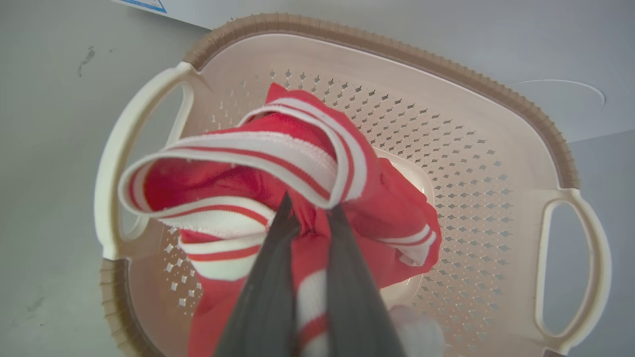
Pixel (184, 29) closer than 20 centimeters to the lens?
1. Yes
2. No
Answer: 2. No
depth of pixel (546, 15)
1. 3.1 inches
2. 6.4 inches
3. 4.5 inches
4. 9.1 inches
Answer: 2. 6.4 inches
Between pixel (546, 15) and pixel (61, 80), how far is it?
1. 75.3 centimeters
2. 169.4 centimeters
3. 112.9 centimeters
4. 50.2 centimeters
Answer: 4. 50.2 centimeters
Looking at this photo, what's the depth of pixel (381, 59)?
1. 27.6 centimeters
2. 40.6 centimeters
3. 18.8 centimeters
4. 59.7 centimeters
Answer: 3. 18.8 centimeters
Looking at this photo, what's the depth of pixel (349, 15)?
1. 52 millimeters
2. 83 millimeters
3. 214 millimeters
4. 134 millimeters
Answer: 3. 214 millimeters
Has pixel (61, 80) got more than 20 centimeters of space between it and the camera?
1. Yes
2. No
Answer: 1. Yes
